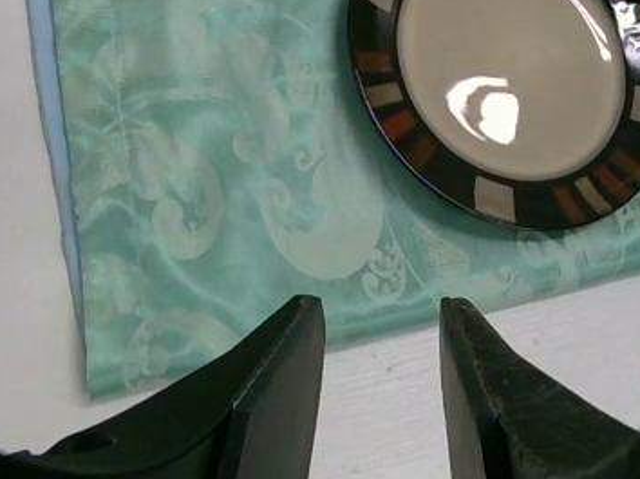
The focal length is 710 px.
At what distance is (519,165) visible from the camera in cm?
41.5

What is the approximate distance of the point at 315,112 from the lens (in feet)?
1.30

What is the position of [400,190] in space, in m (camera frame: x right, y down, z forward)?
(0.046, -0.028, 0.399)

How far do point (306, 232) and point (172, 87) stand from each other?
0.10 m

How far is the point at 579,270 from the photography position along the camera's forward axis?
1.366ft

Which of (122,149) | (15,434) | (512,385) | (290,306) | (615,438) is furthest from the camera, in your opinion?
(122,149)

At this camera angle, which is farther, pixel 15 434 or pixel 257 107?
pixel 257 107

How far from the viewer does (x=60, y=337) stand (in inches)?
14.00

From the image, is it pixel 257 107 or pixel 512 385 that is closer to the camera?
pixel 512 385

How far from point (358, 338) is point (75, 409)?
0.14 metres

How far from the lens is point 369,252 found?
0.39 m

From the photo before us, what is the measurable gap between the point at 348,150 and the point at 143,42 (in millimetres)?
121

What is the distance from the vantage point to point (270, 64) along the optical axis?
0.40 metres

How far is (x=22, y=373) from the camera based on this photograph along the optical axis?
34.9 cm

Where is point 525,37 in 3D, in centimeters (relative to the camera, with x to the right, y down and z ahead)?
(12.9, -12.8, 43.2)

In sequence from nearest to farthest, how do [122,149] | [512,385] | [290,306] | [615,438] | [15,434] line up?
[615,438] → [512,385] → [290,306] → [15,434] → [122,149]

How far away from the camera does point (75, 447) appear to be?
0.07 metres

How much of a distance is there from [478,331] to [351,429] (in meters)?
0.28

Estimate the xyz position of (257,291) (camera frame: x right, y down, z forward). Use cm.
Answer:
(-3.1, 2.7, 37.5)

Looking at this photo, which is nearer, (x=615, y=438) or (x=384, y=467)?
(x=615, y=438)

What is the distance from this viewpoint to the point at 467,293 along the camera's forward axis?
40.1 cm

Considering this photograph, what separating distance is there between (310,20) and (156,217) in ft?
0.46

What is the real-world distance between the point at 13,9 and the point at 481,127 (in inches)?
10.16
